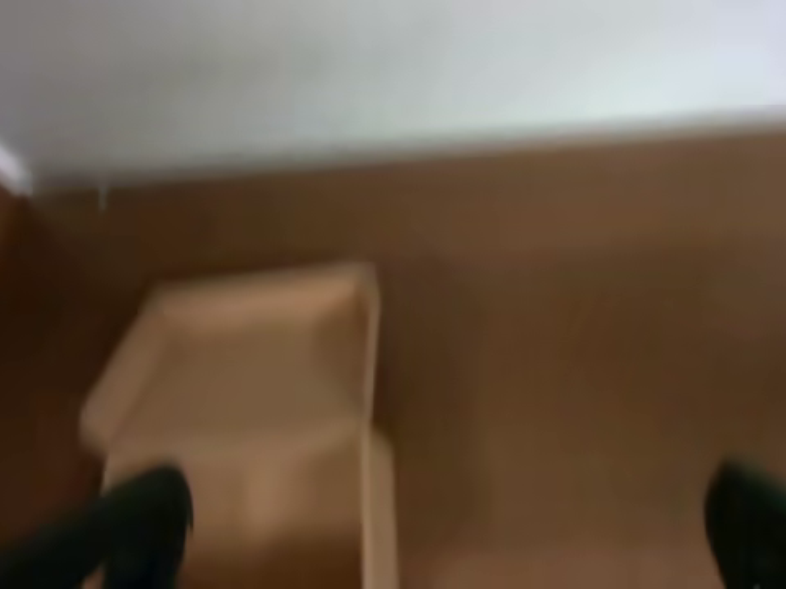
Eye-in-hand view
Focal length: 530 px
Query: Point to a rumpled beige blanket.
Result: No rumpled beige blanket in view, so I can't say.
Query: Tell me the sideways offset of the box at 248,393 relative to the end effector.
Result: 17.1 centimetres left.
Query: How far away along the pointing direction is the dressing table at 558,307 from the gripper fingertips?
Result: I can't answer that: there isn't a dressing table in the photo.
